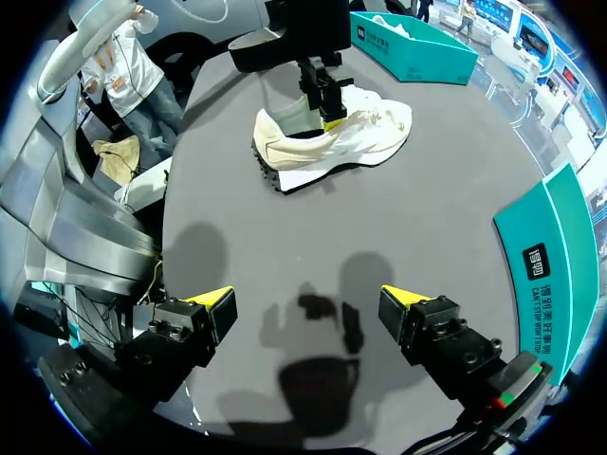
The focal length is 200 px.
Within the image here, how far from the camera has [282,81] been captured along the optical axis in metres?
0.452

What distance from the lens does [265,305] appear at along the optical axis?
259mm

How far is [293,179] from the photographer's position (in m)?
0.305

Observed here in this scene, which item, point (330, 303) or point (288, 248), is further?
point (288, 248)

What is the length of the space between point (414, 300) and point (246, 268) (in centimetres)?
25.0

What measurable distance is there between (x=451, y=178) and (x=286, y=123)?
301mm

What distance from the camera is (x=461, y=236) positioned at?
253 mm

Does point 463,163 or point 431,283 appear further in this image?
point 463,163

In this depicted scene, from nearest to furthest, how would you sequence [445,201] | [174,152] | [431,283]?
[431,283] < [445,201] < [174,152]

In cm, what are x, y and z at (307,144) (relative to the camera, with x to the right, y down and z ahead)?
(0.0, -9.8, 25.4)

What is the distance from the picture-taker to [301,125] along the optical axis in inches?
11.34

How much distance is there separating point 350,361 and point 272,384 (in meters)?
0.117

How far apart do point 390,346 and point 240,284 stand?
0.762 ft

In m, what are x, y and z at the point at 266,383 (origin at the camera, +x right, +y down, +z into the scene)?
(-0.059, 0.238, 0.213)

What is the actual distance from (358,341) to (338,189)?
228mm

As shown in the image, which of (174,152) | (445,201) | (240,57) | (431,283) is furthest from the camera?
(174,152)

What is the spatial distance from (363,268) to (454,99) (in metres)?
0.531

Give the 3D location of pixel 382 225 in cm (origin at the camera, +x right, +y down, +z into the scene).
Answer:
(11.0, 1.0, 27.9)

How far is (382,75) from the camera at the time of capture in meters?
0.422

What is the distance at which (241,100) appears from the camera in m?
0.442

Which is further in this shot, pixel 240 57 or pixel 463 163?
pixel 463 163

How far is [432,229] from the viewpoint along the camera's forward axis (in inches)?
10.45

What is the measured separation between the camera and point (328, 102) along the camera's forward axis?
18.8cm
